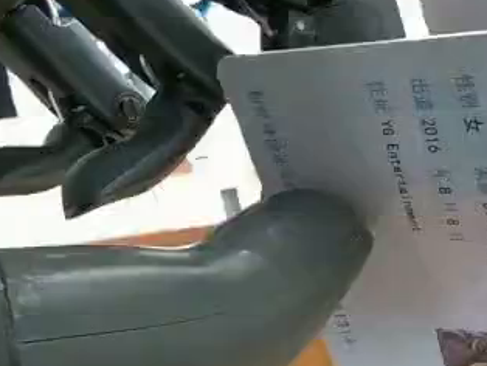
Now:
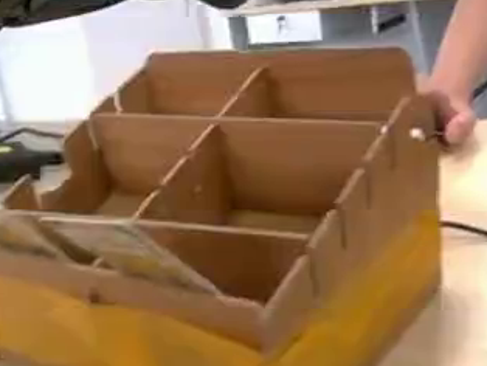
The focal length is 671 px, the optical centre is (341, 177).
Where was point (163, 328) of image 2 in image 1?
out of view
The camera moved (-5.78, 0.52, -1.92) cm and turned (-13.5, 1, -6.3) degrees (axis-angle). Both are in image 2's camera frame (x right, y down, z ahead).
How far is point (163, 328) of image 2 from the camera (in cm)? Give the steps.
In image 1: out of view, so can't triangulate
Depth: about 27.7 cm
